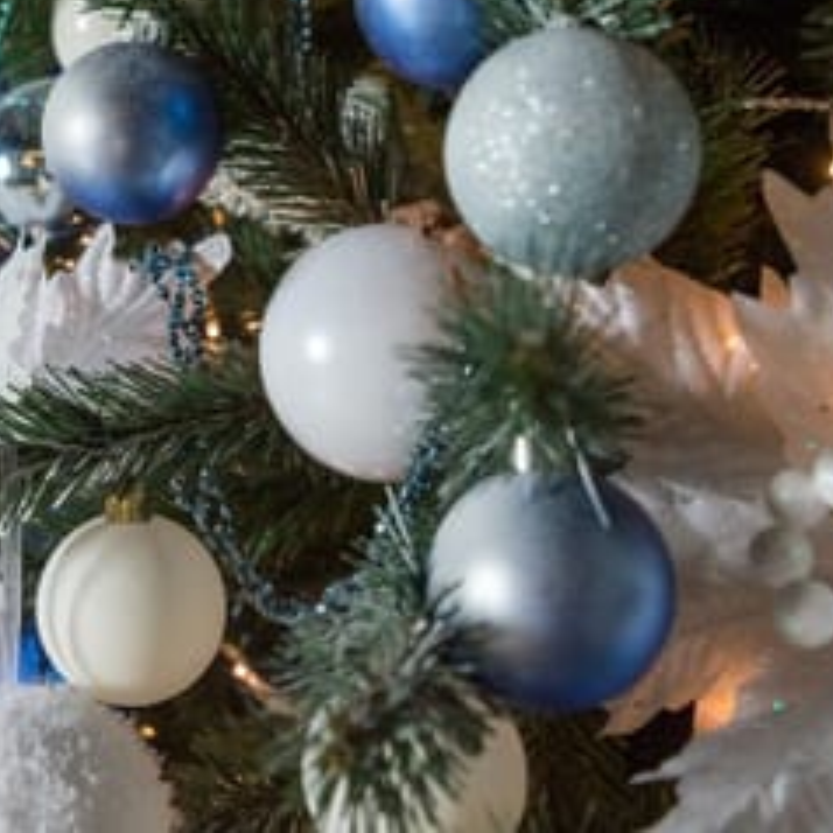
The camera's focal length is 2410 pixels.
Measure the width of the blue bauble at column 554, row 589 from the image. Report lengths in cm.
Around 7.7 centimeters across.
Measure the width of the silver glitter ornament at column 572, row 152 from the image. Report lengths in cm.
Around 8.0 centimeters across.
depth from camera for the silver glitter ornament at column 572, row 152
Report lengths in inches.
29.5 inches, roughly.
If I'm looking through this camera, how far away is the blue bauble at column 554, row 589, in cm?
Close to 73.9 centimeters.
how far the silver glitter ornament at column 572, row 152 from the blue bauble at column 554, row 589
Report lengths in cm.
Best guess: 13.5 centimeters.
